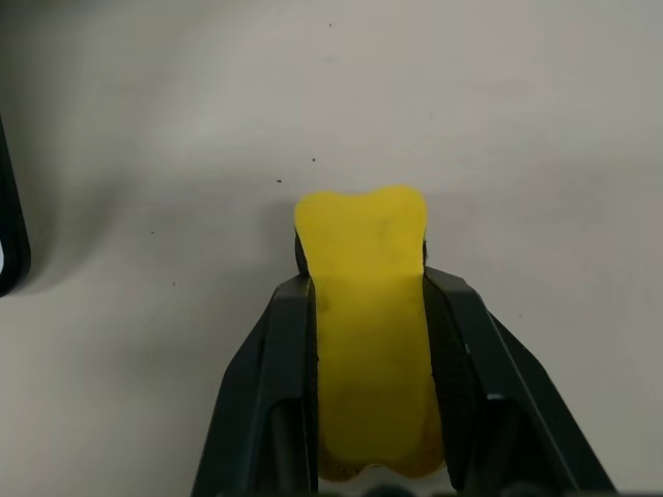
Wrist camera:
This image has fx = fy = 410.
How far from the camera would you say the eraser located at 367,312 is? 8.9 centimetres.
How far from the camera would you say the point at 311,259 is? 9.5 centimetres.
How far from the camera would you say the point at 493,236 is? 12.1 centimetres.
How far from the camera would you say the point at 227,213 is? 12.1 centimetres.
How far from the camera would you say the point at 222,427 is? 5.9 centimetres.
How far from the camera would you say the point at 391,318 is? 8.8 centimetres.
